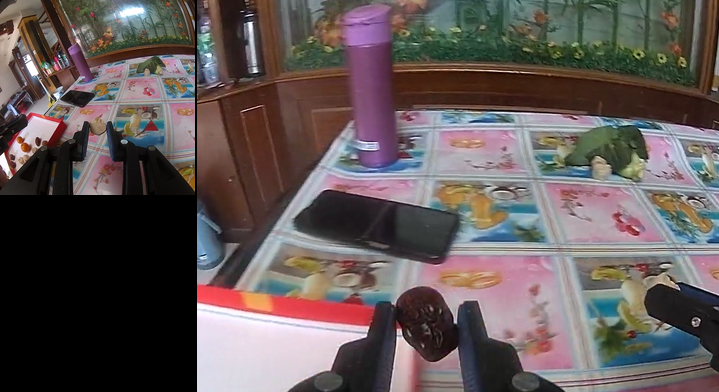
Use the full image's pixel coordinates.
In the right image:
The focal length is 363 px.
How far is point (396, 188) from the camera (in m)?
0.457
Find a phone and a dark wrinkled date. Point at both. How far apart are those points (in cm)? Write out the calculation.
Phone: pixel (378, 226), depth ≈ 36.9 cm
Dark wrinkled date: pixel (428, 332), depth ≈ 12.0 cm
Gap across the image ≈ 5.8 cm
Depth gap = 36.9 − 12.0 = 24.9 cm
Distance = √(gap across the image² + depth gap²) = √(5.8² + 24.9²) = 25.6 cm
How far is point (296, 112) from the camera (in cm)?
137.2
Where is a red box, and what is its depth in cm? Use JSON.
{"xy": [307, 308], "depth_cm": 25.5}
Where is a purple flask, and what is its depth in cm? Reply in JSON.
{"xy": [372, 90], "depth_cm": 45.4}
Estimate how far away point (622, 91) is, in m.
1.159
